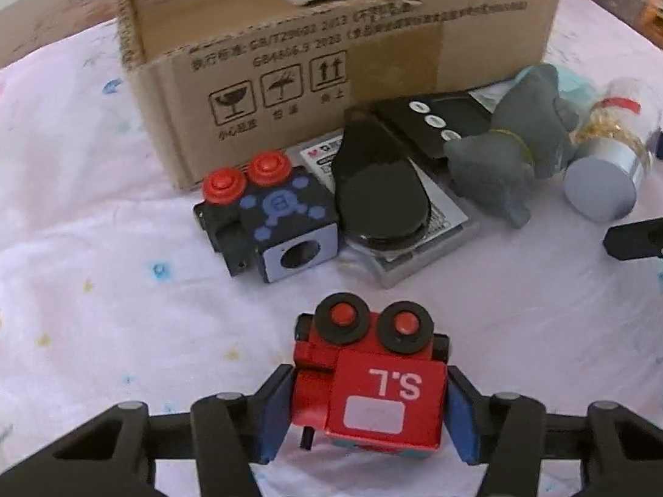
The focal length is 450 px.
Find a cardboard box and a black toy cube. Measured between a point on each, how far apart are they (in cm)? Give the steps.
Cardboard box: pixel (234, 77), depth ≈ 17.6 cm
Black toy cube: pixel (271, 215), depth ≈ 17.4 cm
Offset across the image ≈ 6.4 cm
Depth offset = 17.6 - 17.4 = 0.2 cm
Straight-line distance = √(offset across the image² + depth offset²) = √(6.4² + 0.2²) = 6.4 cm
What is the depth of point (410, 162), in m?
0.201
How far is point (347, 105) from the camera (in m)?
0.223
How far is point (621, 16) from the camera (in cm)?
37.7
